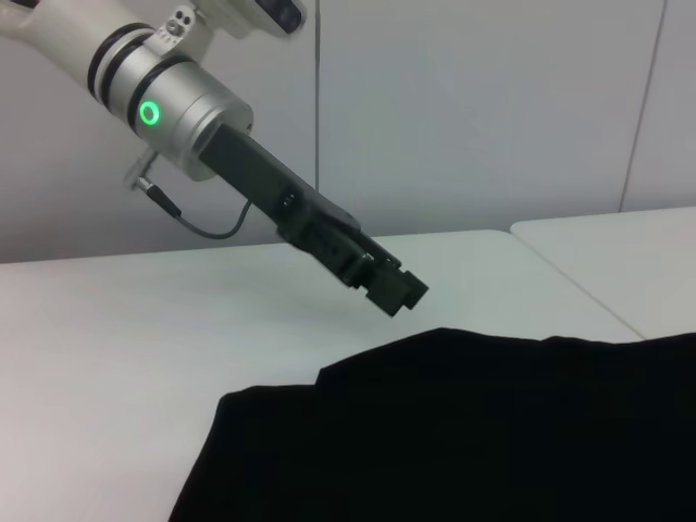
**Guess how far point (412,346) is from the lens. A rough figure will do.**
519 mm or so.

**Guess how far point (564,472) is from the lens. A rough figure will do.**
401 mm or so.

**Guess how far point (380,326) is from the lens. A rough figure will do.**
551 mm or so.

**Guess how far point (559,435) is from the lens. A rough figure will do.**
432 mm or so.

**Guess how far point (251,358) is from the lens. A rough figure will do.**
504 mm or so.

